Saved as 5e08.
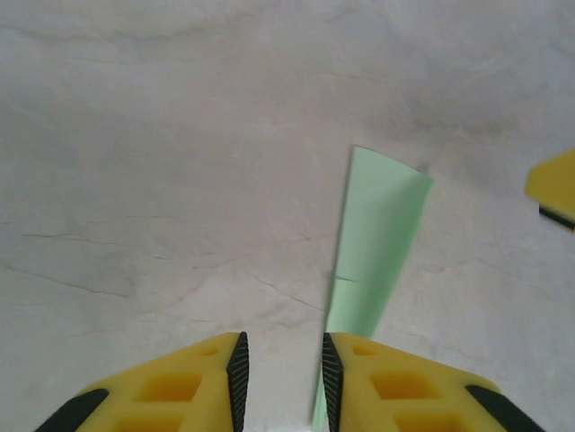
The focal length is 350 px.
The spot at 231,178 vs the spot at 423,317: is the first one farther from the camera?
No.

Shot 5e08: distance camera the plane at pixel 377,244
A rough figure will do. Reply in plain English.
Seen from the camera, the plane at pixel 377,244 lies at a depth of 260 millimetres.

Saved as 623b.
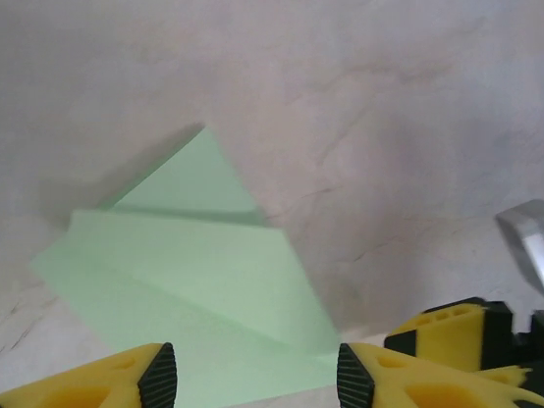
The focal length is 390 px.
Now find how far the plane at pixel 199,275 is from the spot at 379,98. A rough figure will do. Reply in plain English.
A string stretched from the spot at 379,98 to the plane at pixel 199,275 would measure 182 millimetres.

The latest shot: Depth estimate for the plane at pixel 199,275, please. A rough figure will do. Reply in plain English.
In camera coordinates, the plane at pixel 199,275 has a depth of 178 millimetres.

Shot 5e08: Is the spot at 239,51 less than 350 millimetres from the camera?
Yes.

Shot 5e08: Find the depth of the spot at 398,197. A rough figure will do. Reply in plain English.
By my estimate, the spot at 398,197 is 277 millimetres from the camera.

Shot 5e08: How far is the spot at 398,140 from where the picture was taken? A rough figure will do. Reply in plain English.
Relative to the camera, the spot at 398,140 sits at a depth of 287 millimetres.

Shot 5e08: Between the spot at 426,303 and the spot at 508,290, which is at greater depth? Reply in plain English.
Given the spot at 426,303 and the spot at 508,290, the farther one from the lens is the spot at 508,290.

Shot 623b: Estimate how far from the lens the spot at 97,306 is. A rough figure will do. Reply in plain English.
The range from the camera to the spot at 97,306 is 146 millimetres.

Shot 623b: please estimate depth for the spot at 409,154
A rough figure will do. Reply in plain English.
The distance from the camera to the spot at 409,154 is 303 millimetres.

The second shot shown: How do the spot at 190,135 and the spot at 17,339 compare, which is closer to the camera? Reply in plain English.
Between the spot at 17,339 and the spot at 190,135, the nearer to the camera turns out to be the spot at 17,339.

